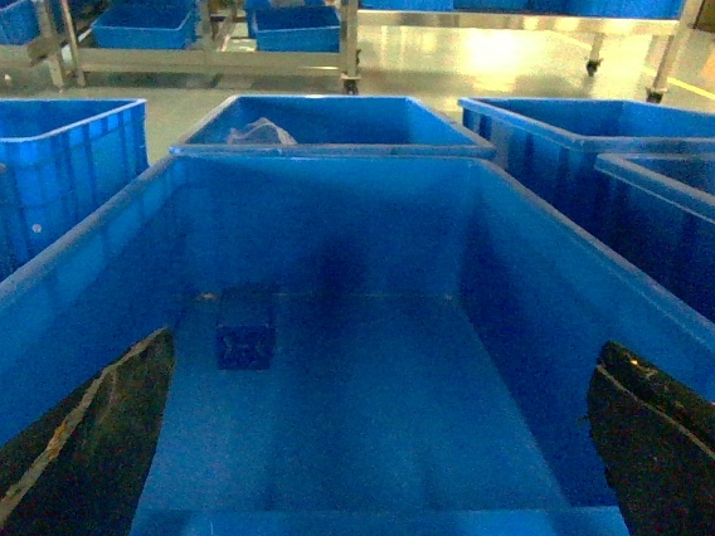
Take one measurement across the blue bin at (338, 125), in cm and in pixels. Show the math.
Real size: about 34.2 cm
Opposite edges: (197, 124), (462, 127)
Size in the image = sqrt((462 - 197)^2 + (127 - 124)^2) = 265 px
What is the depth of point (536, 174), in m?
0.67
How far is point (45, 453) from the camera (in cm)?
6.7
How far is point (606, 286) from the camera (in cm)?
27.8
